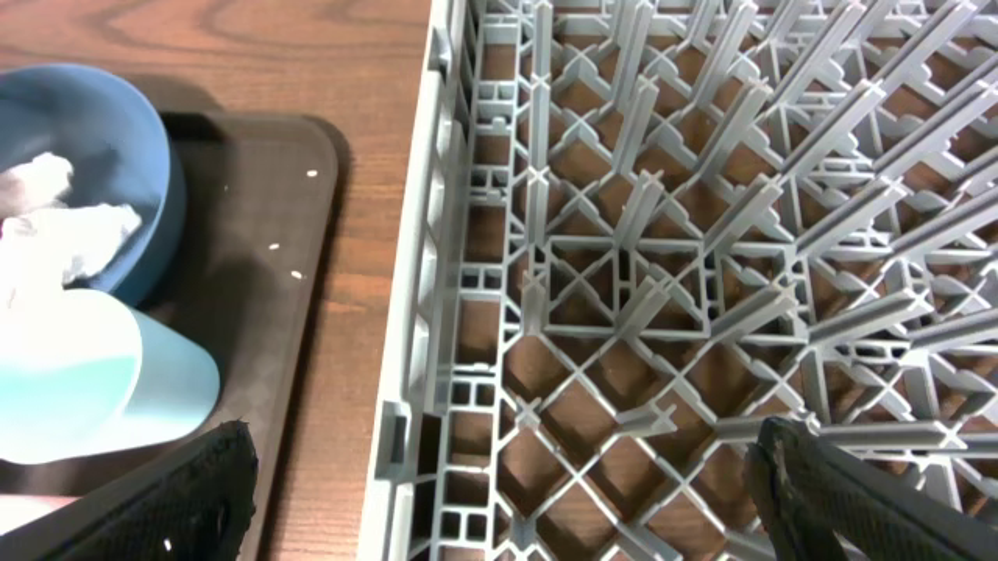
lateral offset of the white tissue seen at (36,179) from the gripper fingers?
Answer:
left: 29 cm
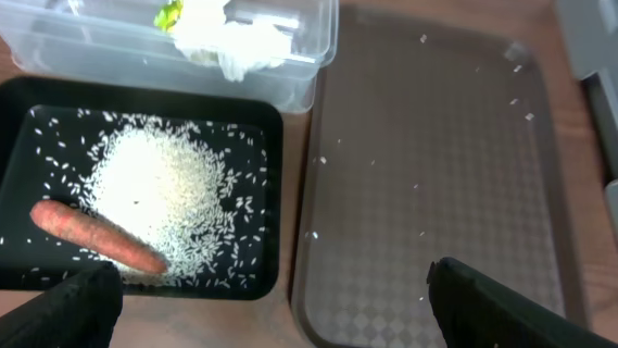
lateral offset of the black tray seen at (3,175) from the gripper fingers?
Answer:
left: 25 cm
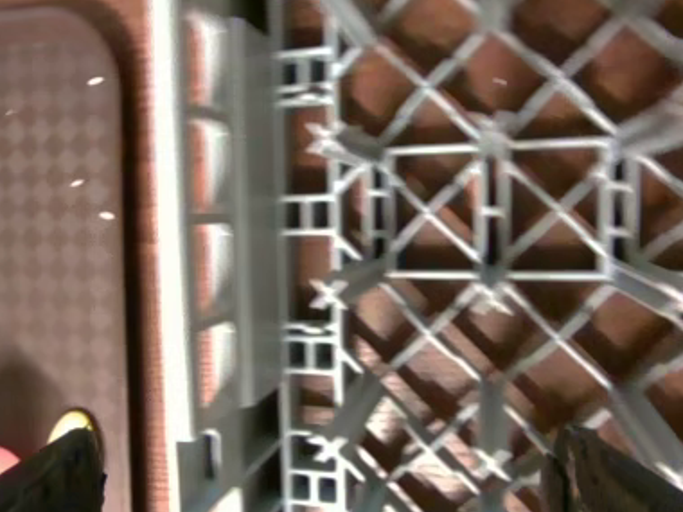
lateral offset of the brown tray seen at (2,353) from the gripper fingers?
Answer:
left: 19 cm
